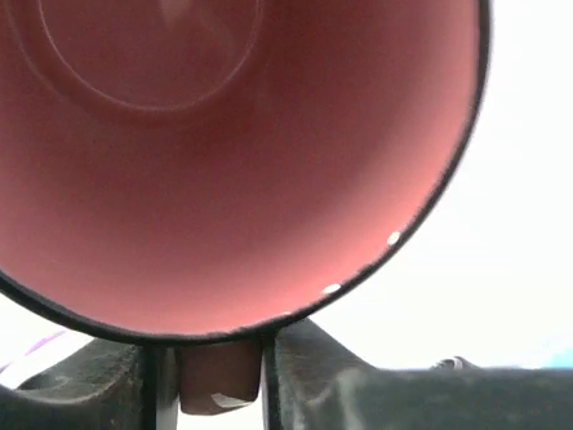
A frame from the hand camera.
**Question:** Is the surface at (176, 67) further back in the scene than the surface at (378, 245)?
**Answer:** Yes

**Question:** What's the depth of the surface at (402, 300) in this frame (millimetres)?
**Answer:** 769

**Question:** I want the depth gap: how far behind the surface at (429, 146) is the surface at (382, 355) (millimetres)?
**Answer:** 696

